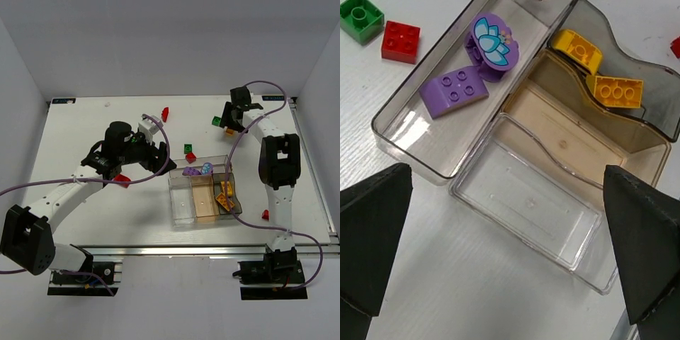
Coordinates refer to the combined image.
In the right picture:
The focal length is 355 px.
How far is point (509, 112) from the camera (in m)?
0.37
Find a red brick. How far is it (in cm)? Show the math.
Pixel: (401, 40)
Endpoints: (396, 62), (404, 23)
Apparent size = √((404 - 396)² + (62 - 23)²) = 40 px
True size ≈ 3.7 cm
Depth = focal length × true size / apparent size = 355 × 3.7 / 40 = 32.8 cm
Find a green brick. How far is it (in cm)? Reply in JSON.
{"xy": [357, 16], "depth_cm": 33.1}
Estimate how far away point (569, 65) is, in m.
0.33
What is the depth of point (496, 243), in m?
0.34
